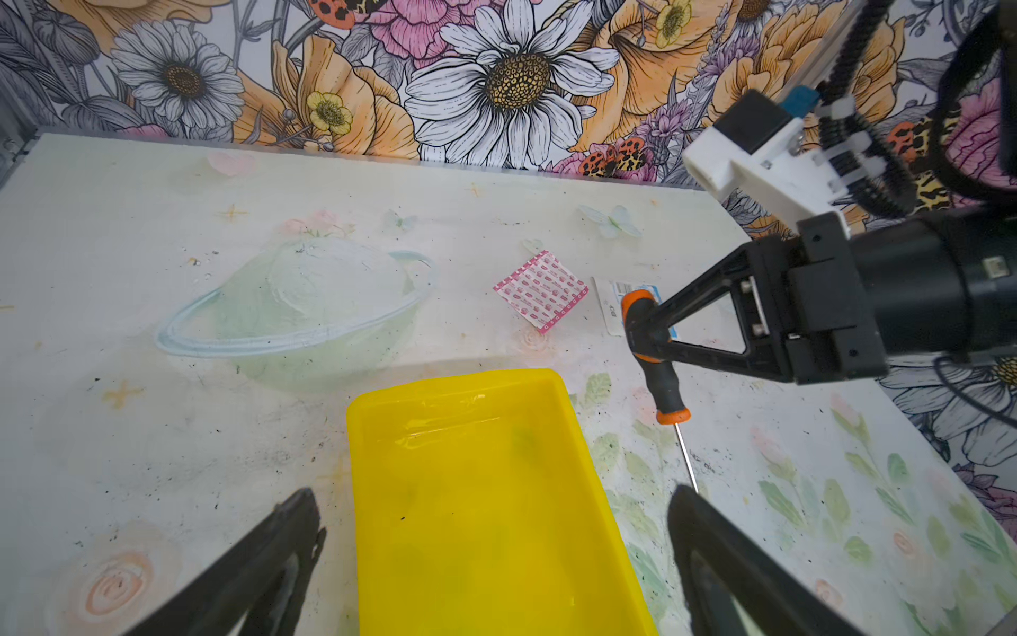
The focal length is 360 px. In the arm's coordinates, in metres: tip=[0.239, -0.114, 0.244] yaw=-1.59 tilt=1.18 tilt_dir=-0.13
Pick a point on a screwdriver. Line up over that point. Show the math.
Screwdriver: at (662, 386)
Going straight down, the gripper lands at: (414, 591)
Gap right in the image ≈ 0.121 m
Gap up in the image ≈ 0.081 m
Image right, in the arm's axes = (cos(yaw), sin(yaw)) = (cos(-1.59), sin(-1.59)) = (-0.019, -1.000)
Image up, in the arm's axes = (-sin(yaw), cos(yaw)) = (1.000, -0.019)
Move = gap right * image right + gap up * image up = 0.121 * (-0.019, -1.000) + 0.081 * (1.000, -0.019) = (0.079, -0.123) m
Target = tip + move = (0.239, -0.114) + (0.079, -0.123) = (0.318, -0.237) m
Distance to move = sqrt(0.079^2 + (-0.123)^2) = 0.146 m
Lined up already (within 0.02 m)? 0.146 >= 0.02, so no
